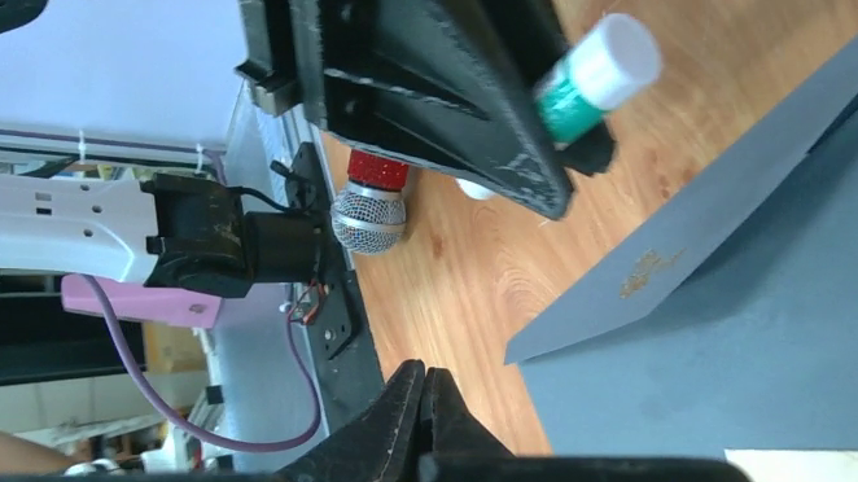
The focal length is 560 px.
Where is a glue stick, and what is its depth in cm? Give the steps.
Location: (608, 69)
Endpoints: (572, 48), (617, 106)
Apparent size = sqrt((617 - 572)^2 + (106 - 48)^2) = 73 px
True size: about 1.8 cm
Depth = focal length * true size / apparent size = 560 * 1.8 / 73 = 13.8 cm
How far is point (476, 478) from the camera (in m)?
0.033
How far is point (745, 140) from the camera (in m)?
0.197
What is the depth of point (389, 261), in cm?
41.8
